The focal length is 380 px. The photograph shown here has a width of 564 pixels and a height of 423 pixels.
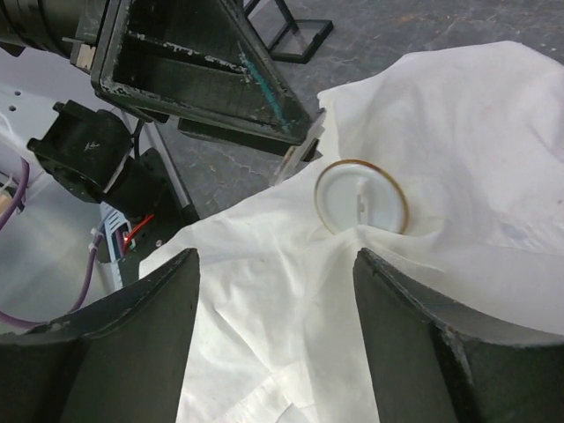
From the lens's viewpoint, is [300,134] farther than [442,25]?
No

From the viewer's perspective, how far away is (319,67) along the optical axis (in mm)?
473

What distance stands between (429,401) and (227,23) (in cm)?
14.9

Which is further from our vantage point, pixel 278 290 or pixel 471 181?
pixel 278 290

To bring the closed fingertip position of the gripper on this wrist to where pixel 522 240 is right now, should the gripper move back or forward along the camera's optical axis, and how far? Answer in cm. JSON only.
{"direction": "forward", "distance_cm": 5.1}

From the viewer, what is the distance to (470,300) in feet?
0.53

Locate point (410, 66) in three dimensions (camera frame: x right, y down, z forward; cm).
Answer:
(9.9, -11.3, 29.5)

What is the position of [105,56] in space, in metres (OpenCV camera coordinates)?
(-0.068, -0.060, 0.146)

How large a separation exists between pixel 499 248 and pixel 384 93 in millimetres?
136

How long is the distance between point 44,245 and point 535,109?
2.081 ft

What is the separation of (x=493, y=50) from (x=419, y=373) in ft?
0.91

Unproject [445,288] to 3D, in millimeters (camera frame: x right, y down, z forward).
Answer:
(68, 32, 159)

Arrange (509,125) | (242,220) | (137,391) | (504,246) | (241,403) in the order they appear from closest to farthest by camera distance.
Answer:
1. (137,391)
2. (504,246)
3. (509,125)
4. (241,403)
5. (242,220)

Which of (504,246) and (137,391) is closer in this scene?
(137,391)

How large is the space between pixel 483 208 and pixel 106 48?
200mm

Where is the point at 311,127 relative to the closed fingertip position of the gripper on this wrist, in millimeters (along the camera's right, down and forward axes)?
(15, -52, 9)

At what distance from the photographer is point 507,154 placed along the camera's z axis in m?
0.24

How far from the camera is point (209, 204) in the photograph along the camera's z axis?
1.461 ft

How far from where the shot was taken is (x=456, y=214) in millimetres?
175

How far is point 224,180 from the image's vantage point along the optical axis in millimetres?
454

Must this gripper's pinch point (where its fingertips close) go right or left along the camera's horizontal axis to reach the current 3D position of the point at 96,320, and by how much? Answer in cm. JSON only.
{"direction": "left", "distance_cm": 3.6}

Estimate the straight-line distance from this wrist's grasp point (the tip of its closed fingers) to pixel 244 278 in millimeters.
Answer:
192

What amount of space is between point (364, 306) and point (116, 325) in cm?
8.4

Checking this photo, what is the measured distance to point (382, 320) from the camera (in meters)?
0.11

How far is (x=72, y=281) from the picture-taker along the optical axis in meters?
0.49

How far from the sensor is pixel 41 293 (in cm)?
51.8

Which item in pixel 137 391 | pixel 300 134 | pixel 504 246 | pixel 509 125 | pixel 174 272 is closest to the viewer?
pixel 137 391
